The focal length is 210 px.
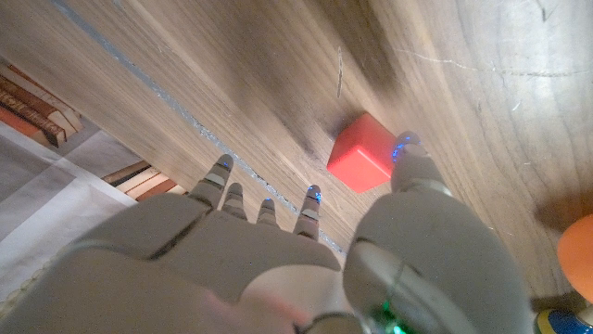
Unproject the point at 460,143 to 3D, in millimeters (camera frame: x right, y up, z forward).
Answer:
(128, 23, 166)

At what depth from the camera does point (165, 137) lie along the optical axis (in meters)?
0.333

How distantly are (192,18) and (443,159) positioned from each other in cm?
23.9

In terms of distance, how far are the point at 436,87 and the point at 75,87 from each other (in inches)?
18.87

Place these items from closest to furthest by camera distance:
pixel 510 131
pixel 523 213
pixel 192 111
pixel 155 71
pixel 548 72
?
pixel 548 72
pixel 510 131
pixel 523 213
pixel 155 71
pixel 192 111

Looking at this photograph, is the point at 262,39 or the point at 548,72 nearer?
the point at 548,72

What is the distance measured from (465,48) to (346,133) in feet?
0.291

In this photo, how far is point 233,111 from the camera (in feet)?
0.766

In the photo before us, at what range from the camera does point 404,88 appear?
15.1 centimetres

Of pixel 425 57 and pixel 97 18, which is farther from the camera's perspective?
pixel 97 18

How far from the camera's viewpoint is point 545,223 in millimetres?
192

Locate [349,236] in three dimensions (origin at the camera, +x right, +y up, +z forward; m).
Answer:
(0.084, -0.097, 0.352)

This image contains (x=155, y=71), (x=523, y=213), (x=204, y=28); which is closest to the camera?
(x=204, y=28)

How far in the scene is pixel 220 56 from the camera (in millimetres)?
187

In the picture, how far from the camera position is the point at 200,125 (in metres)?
0.275

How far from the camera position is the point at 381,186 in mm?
234

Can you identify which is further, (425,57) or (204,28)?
(204,28)

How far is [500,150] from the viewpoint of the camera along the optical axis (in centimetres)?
15.9

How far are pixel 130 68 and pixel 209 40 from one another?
0.136 metres

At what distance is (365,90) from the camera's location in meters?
0.162

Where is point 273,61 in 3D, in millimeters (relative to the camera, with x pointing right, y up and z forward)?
(-22, 86, 172)

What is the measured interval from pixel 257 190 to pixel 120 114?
0.241 meters

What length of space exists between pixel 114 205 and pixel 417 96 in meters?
0.525
